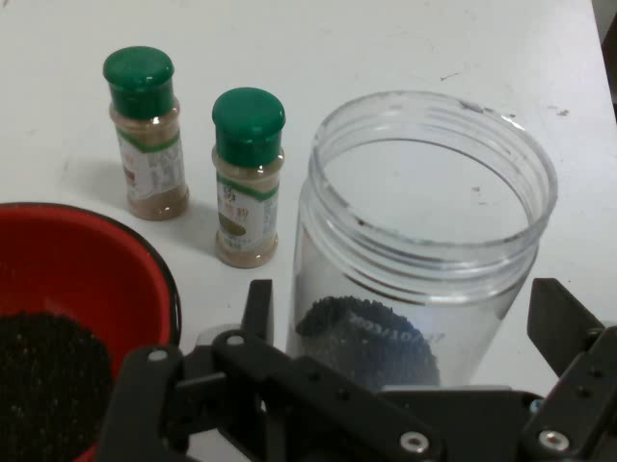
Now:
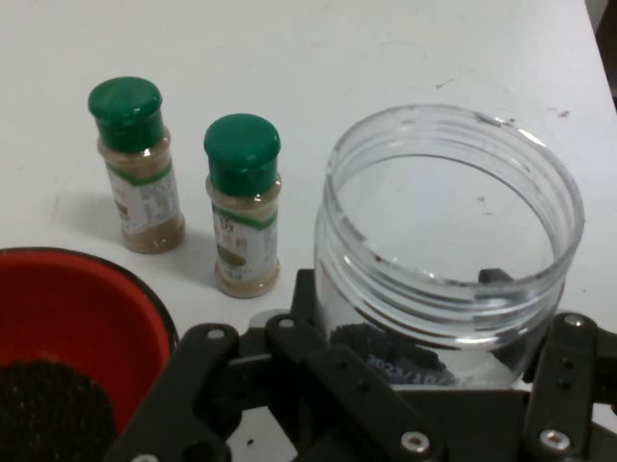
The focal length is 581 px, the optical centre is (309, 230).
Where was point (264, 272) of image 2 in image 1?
[263, 244]
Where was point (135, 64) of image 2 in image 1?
[148, 39]
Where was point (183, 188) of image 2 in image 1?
[189, 160]
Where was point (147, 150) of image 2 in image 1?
[157, 118]
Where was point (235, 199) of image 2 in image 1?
[239, 169]
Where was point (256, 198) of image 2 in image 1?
[259, 170]
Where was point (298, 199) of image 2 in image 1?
[299, 178]
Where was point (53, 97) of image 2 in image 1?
[67, 66]
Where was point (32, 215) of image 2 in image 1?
[41, 177]
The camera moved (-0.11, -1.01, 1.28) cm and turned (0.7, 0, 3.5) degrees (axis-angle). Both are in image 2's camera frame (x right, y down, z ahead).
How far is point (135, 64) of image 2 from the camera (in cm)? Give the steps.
In image 1: (148, 39)
Lens distortion: small
Without the rotation = (148, 39) rotated by (-0.7, 0, -3.5) degrees = (138, 57)
Disparity in y = 57 - 64 = -7 px, too small to triangulate
Depth by eye ≈ 51.6 cm
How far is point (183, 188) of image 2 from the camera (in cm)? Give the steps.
In image 1: (189, 160)
Lens distortion: small
Without the rotation = (189, 160) rotated by (-0.7, 0, -3.5) degrees = (185, 175)
Disparity in y = 175 - 188 = -13 px
Pixels from centre = 175 - 230 = -55 px
Depth = (focal length * move down - pixels from centre * move ahead) / disparity = (581 * (-1.01) - (-55) * 1.28) / (-13) = (-586.81 - (-70.4)) / (-13) = -516.41 / (-13) = 39.7 cm
